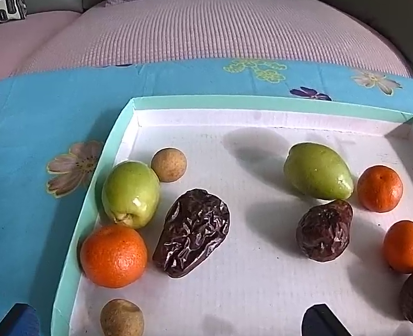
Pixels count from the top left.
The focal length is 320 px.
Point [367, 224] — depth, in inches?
around 8.5 in
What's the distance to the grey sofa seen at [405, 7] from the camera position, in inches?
around 20.5 in
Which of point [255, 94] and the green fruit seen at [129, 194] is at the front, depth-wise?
the green fruit seen at [129, 194]
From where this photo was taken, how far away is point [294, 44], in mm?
around 488 mm
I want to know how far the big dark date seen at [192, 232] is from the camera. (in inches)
around 7.2 in
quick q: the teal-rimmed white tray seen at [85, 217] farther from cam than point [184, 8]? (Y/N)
N
